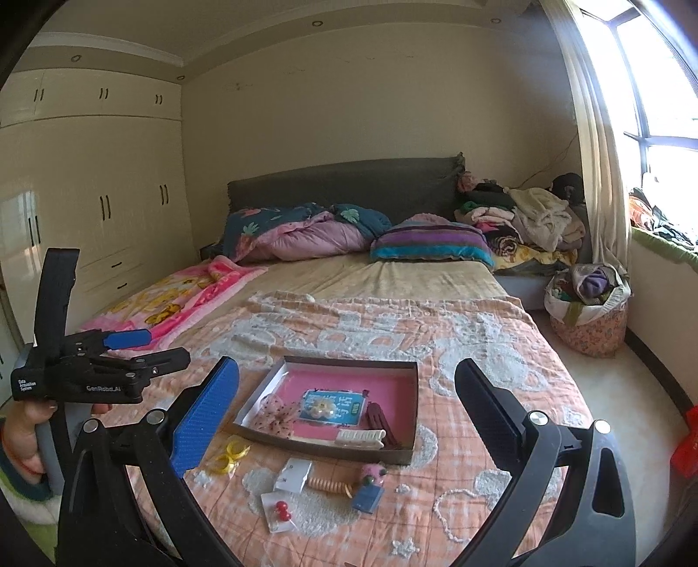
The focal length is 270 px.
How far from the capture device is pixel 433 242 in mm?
1273

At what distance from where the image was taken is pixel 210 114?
2229mm

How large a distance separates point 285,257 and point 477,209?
1256mm

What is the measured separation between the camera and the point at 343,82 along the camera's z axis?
196.2 centimetres

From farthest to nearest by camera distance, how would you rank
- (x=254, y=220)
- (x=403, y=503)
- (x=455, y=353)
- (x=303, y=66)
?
(x=303, y=66), (x=254, y=220), (x=455, y=353), (x=403, y=503)

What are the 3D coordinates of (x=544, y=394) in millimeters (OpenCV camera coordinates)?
(387, 213, 387)

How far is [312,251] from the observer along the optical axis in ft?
4.95

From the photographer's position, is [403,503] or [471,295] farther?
[471,295]

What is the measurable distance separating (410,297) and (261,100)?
2500 millimetres

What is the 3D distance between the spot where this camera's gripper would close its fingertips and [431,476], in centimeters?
32.2

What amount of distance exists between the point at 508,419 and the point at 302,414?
0.46 metres

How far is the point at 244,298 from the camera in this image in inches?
42.10

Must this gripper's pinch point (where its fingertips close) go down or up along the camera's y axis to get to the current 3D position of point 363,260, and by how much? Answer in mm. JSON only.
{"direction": "up", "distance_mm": 180}

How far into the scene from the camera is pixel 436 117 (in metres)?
1.91

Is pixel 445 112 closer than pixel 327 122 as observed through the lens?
Yes

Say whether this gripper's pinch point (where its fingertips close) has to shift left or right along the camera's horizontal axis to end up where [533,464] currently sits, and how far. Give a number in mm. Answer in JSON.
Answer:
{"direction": "right", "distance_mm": 49}

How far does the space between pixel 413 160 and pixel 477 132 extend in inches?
26.10

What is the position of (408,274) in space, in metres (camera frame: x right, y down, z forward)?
(0.269, -0.053, 1.149)

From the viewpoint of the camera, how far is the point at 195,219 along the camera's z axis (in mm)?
2707

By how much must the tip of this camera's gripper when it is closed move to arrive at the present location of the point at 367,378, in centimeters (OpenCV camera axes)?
(4.3, 15.8, 41.2)

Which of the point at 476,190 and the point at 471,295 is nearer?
the point at 471,295

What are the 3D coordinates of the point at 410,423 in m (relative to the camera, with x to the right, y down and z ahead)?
(0.109, 0.235, 0.408)

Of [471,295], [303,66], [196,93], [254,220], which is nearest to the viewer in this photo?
[471,295]

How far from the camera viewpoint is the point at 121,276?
1.82 metres

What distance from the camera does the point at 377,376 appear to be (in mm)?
541

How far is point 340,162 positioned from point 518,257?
5.471ft

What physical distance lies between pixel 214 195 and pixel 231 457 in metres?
2.84
